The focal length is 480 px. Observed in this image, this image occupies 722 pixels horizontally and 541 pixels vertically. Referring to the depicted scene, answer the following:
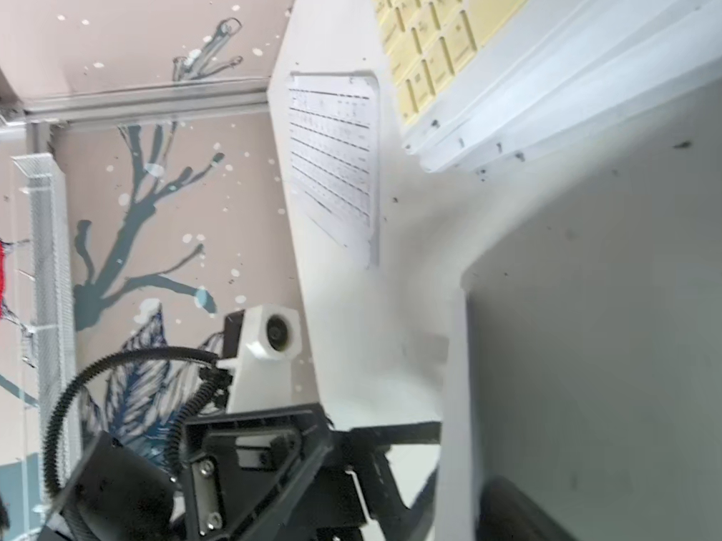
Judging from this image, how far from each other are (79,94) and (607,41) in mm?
705

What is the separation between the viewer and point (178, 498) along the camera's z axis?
0.298 meters

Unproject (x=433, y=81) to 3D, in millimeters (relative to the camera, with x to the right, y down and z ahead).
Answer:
(31, -82, 234)

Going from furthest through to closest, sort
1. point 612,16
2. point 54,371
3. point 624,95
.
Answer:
point 54,371 > point 624,95 > point 612,16

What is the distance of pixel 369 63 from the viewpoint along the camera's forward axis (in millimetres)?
381

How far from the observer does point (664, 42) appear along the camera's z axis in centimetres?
17.1

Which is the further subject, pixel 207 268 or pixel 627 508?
pixel 207 268

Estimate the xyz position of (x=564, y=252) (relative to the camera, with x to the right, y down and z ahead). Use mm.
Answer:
(83, -9, 241)

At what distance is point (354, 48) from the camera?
0.400 metres

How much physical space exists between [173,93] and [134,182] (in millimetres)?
145

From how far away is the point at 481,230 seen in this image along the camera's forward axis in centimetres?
29.0

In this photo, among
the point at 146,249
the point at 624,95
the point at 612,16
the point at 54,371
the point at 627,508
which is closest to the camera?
the point at 612,16

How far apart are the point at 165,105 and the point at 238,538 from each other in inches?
25.48

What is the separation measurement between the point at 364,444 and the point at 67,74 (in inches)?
23.98

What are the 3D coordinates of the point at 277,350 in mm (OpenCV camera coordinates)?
(-54, 46, 302)

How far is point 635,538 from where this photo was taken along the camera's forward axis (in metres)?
0.233

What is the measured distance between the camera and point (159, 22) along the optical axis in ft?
1.806

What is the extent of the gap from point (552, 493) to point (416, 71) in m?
0.201

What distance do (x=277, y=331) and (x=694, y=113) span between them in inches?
8.59

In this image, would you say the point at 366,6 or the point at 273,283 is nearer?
the point at 366,6

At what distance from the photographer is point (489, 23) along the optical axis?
0.636 ft

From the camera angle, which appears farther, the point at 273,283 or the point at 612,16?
the point at 273,283

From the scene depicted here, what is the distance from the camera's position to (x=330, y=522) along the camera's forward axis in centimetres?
27.6
